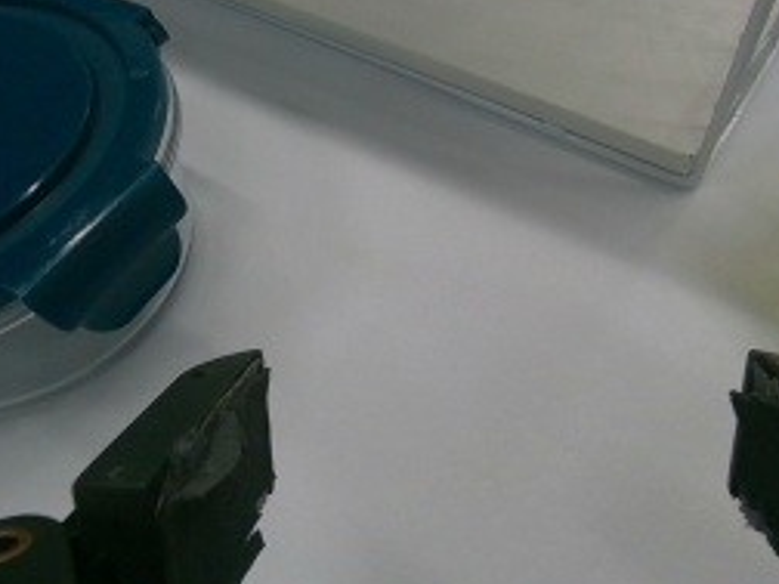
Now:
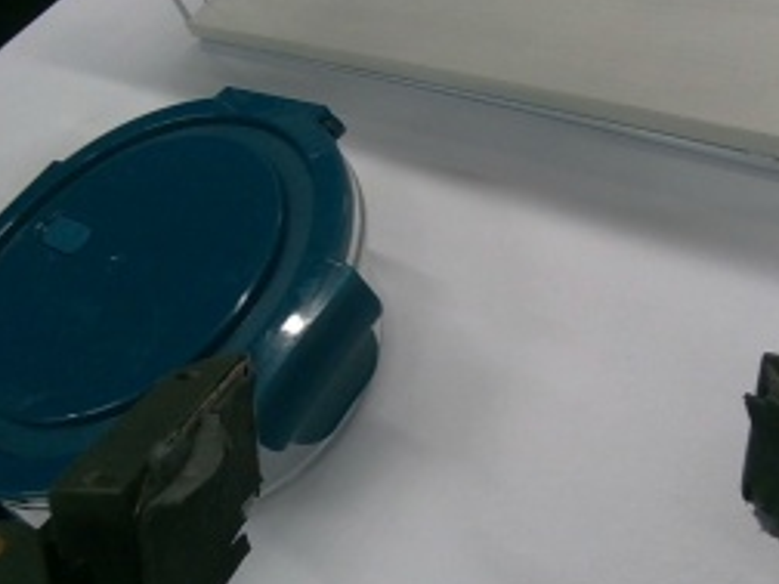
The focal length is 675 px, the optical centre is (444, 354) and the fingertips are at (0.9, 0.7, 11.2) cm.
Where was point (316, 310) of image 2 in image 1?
[117, 200]
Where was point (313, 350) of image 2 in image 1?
[109, 239]
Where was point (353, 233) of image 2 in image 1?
[164, 134]
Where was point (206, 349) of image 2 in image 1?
out of view
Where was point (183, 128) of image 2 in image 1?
out of view
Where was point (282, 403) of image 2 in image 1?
[72, 284]
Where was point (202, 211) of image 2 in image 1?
[2, 92]
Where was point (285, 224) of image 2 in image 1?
[93, 117]
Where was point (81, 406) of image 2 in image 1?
out of view
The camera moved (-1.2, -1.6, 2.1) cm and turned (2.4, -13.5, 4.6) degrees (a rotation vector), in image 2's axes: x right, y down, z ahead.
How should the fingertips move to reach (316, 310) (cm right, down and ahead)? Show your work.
Same point in image 1: (117, 200)
Lens distortion: small
With the camera's turn undone = (117, 200) rotated by (-2.4, 13.5, -4.6) degrees = (289, 259)
Parallax in y = 259 - 310 = -51 px
Pixels from centre = 259 - 354 = -95 px
Depth = (focal length × move down - pixels from centre × move ahead) / parallax = (675 × (-1.6) - (-95) × 2.1) / (-51) = (-1080 - (-199.5)) / (-51) = -880.5 / (-51) = 17.3 cm
Right of the camera = (x - centre x) × depth / focal length = (316 - 444) × 17.3 / 675 = -3.3 cm
Down from the camera = (y - centre y) × depth / focal length = (310 - 354) × 17.3 / 675 = -1.1 cm
From the fingertips = (right, down, depth) - fingertips = (-3.3, -1.1, 17.3) - (0.9, 0.7, 11.2) = (-4.2, -1.8, 6.1) cm
If I closed now, would that point be between the fingertips? no
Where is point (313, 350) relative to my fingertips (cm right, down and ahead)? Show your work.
Same point in image 1: (109, 239)
Lens distortion: small
With the camera's turn undone = (109, 239) rotated by (-2.4, 13.5, -4.6) degrees = (284, 295)
Parallax in y = 295 - 350 = -55 px
Pixels from centre = 295 - 354 = -59 px
Depth = (focal length × move down - pixels from centre × move ahead) / parallax = (675 × (-1.6) - (-59) × 2.1) / (-55) = (-1080 - (-123.9)) / (-55) = -956.1 / (-55) = 17.4 cm
Right of the camera = (x - centre x) × depth / focal length = (313 - 444) × 17.4 / 675 = -3.4 cm
Down from the camera = (y - centre y) × depth / focal length = (350 - 354) × 17.4 / 675 = -0.1 cm
From the fingertips = (right, down, depth) - fingertips = (-3.4, -0.1, 17.4) - (0.9, 0.7, 11.2) = (-4.3, -0.8, 6.2) cm
If I closed now, would that point be between the fingertips? no
